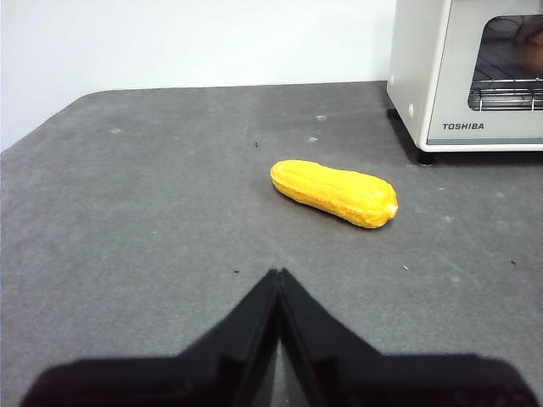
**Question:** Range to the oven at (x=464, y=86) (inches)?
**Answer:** About 14.9 inches from the camera.

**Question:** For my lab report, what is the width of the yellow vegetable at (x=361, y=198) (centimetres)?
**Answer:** Around 4.0 centimetres across.

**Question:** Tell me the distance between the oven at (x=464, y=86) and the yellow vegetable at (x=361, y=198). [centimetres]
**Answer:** The distance is about 16.3 centimetres.

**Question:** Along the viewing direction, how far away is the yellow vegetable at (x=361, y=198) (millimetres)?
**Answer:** It's about 329 millimetres away.

